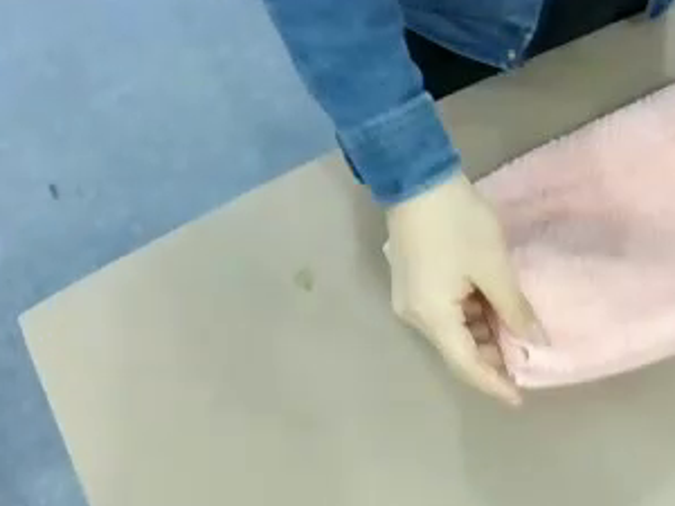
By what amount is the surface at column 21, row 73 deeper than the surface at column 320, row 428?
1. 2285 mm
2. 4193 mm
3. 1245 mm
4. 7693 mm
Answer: 3
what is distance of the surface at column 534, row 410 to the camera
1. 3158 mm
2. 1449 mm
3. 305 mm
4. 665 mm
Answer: 4
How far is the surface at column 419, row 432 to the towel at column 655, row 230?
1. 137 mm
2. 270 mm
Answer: 2
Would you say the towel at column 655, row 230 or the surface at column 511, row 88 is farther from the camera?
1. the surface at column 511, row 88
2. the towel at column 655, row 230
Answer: 1
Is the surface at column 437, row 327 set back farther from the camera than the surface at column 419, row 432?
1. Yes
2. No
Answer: 2
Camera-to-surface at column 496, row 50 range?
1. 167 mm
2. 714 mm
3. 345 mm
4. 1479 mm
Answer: 2
